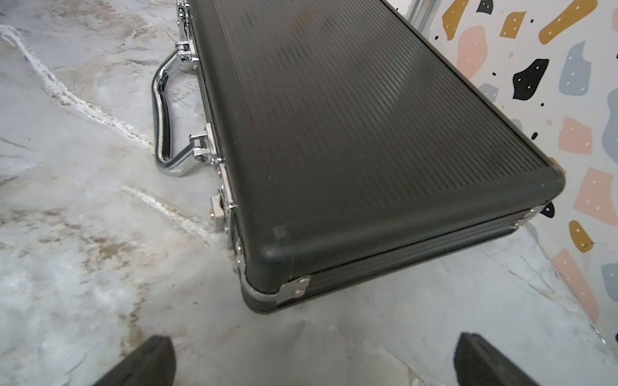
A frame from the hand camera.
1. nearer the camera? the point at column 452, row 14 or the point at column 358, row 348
The point at column 358, row 348
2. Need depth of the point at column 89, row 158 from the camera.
About 198 mm
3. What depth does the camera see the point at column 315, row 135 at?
About 154 mm
